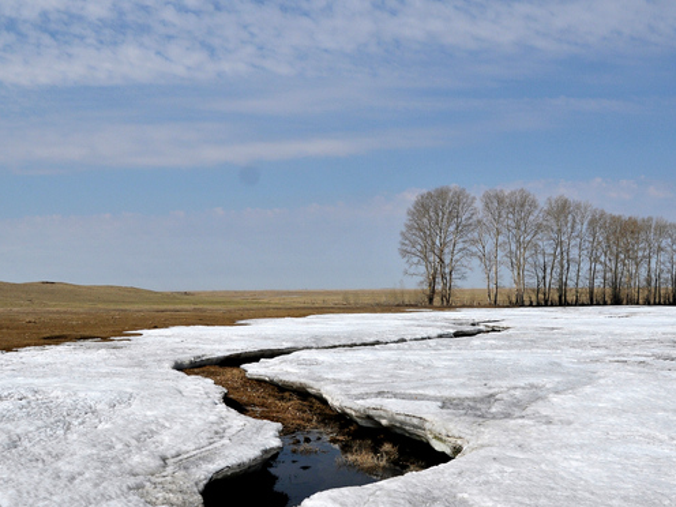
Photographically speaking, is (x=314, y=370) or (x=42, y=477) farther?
(x=314, y=370)

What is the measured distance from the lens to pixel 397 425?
8.88 meters

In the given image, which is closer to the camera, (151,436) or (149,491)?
(149,491)

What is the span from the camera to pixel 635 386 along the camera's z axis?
414 inches

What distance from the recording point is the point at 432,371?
12.7 meters

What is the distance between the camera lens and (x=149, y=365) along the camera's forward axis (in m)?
13.7

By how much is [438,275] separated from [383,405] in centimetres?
4741

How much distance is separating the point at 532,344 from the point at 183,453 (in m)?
14.3

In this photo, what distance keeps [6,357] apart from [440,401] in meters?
11.2

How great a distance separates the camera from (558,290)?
62.9 meters

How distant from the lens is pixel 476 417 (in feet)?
27.7

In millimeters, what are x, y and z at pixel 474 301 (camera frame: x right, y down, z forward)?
(14747, 5271, 63626)

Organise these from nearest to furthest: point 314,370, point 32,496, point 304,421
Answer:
1. point 32,496
2. point 304,421
3. point 314,370

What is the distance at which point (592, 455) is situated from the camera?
6.46 meters

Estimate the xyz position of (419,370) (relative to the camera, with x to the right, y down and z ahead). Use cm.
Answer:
(178, 257, 1295)

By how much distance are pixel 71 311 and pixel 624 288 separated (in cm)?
5826

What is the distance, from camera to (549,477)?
578 cm

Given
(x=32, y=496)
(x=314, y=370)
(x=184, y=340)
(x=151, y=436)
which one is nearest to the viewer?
(x=32, y=496)

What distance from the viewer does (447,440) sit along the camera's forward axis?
786 centimetres

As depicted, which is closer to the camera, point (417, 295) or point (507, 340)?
point (507, 340)

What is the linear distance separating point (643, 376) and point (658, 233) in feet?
219

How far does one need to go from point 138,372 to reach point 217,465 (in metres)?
6.69

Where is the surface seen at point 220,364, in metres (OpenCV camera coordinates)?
(-3.06, 2.91, 15.56)
